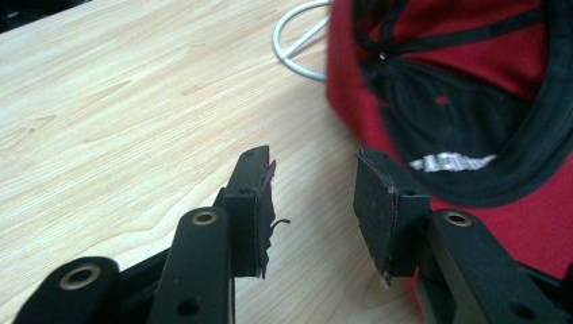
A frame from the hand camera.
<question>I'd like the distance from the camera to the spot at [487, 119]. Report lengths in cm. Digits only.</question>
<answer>22.5</answer>
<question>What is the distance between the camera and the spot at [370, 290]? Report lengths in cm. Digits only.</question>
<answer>16.9</answer>
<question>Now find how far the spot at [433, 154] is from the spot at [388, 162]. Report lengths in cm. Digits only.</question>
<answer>13.9</answer>
